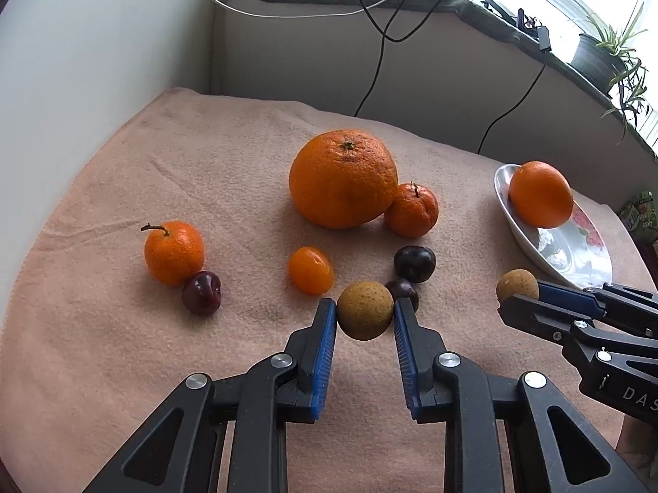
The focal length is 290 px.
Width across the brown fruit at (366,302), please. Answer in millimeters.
I'd estimate 23 millimeters.

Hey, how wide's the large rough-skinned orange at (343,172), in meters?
0.070 meters wide.

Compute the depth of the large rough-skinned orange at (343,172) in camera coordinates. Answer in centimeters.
16.7 centimeters, roughly.

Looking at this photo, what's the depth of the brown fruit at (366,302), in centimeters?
Roughly 11.3 centimeters from the viewpoint.

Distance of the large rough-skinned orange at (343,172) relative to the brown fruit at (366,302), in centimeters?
8.4 centimeters or so.

